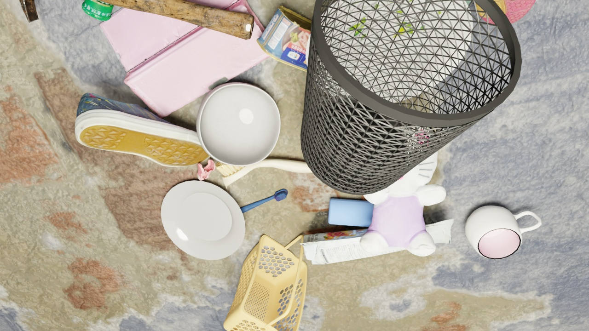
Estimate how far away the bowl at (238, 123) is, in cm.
68.4
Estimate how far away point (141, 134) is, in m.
0.635
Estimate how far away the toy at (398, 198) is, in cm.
68.7
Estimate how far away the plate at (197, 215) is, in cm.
82.5
